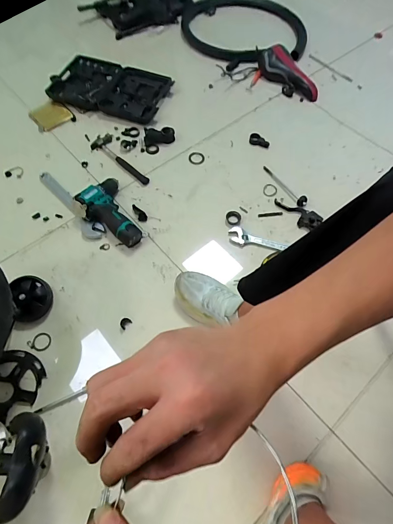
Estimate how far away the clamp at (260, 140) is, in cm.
101.1
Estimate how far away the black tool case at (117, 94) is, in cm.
105.2
